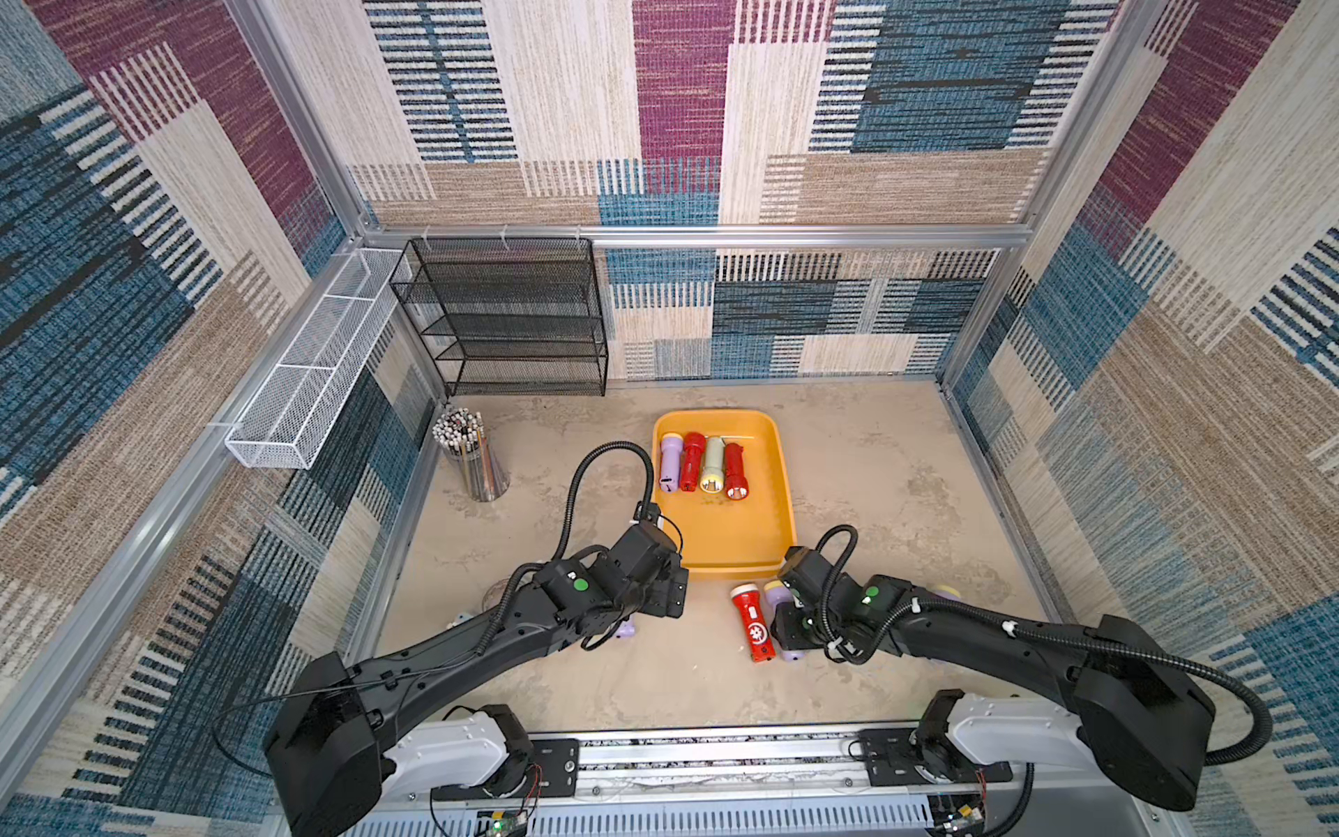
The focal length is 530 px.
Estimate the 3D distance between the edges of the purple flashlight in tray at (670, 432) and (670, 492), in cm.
13.1
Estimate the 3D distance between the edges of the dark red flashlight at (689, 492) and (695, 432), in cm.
13.0
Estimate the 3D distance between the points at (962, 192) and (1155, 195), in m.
0.274
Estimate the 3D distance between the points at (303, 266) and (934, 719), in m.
1.106
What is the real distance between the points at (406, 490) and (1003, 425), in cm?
123.7
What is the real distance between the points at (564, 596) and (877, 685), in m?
0.551
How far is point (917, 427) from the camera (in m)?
1.144
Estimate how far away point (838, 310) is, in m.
1.129
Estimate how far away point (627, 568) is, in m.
0.598
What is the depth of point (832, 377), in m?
1.262
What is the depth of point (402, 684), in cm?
43.8
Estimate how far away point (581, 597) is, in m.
0.553
